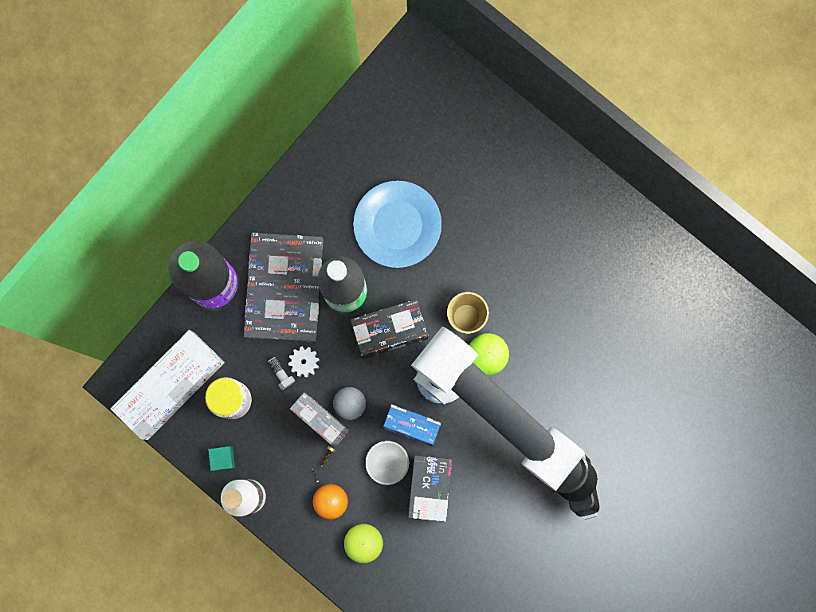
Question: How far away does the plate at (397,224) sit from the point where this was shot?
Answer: Around 8.5 ft

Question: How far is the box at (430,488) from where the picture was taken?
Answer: Around 7.9 ft

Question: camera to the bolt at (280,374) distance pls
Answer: Around 8.4 ft

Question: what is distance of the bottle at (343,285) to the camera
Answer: Around 7.7 ft

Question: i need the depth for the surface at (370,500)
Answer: Around 8.4 ft

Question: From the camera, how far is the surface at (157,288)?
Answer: Around 11.0 ft

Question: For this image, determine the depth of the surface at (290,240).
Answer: Around 8.5 ft

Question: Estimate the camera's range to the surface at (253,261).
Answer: Around 8.5 ft

